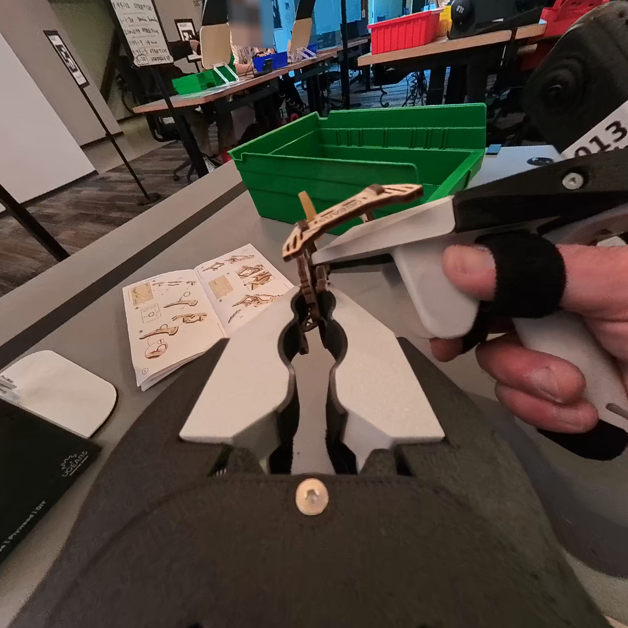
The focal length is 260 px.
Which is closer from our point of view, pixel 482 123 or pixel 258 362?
pixel 258 362

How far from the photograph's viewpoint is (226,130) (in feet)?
8.826

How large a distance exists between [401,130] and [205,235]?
1.150ft

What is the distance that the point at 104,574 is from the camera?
4.1cm

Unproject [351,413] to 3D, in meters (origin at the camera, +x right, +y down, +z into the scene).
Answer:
(0.010, 0.026, 0.068)

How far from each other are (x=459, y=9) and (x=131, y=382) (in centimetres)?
182.4

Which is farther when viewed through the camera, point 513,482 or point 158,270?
point 158,270

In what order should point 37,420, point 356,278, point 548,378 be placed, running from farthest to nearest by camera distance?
point 356,278, point 37,420, point 548,378

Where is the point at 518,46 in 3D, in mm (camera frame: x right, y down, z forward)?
(847, -1110, 1094)

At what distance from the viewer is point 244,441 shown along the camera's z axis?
2.50 inches

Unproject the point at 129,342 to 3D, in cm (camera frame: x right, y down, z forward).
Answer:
(-20.1, 3.1, 28.7)

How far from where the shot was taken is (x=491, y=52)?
1133 millimetres

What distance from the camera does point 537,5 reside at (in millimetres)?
1068

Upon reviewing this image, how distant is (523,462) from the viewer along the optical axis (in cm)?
15.8

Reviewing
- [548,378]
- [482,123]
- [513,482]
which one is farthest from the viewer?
[482,123]

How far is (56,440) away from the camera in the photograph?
177 millimetres

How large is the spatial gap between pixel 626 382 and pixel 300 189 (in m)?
0.338

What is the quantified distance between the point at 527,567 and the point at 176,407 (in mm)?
77

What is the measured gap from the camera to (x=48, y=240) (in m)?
1.478

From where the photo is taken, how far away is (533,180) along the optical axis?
0.093m

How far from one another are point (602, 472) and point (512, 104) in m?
2.642

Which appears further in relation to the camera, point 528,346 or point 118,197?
point 118,197

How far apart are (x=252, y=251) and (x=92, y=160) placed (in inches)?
211.04
